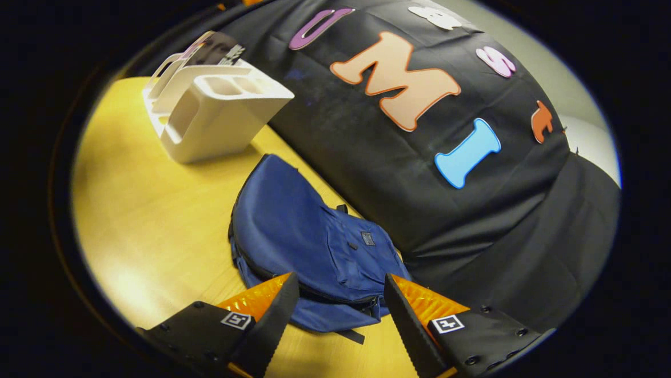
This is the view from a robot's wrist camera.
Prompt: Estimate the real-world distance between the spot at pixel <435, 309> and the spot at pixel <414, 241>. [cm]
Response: It comes to 73.8 centimetres.

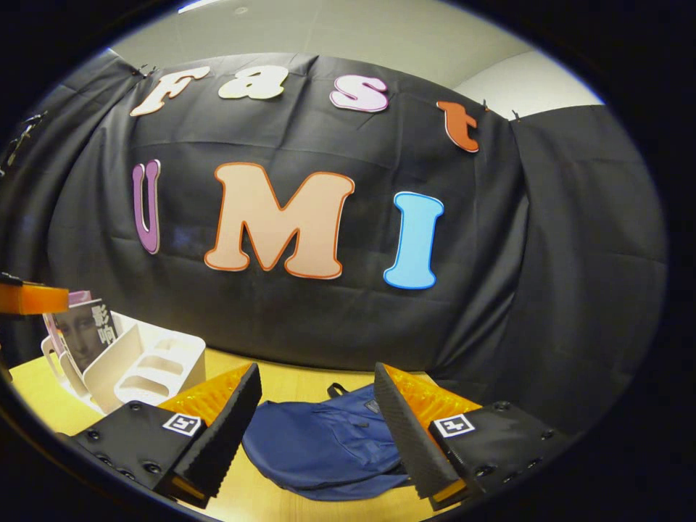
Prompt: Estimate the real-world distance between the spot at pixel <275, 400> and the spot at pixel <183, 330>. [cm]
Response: It comes to 38.8 centimetres.

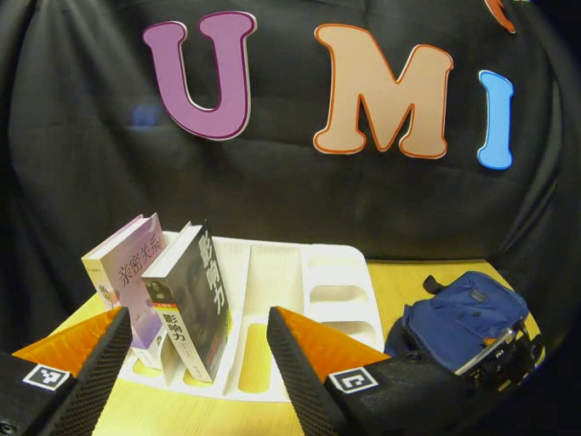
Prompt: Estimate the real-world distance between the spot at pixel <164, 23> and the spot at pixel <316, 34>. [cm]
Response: It comes to 32.0 centimetres.

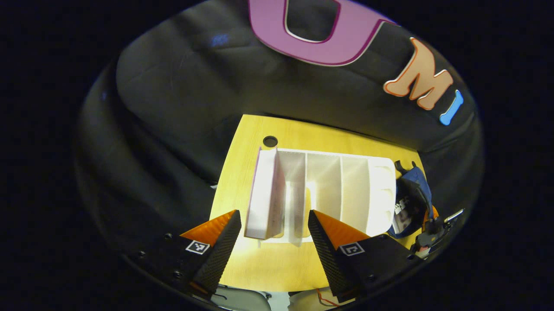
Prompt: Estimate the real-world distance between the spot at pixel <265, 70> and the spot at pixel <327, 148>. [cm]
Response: It comes to 37.4 centimetres.

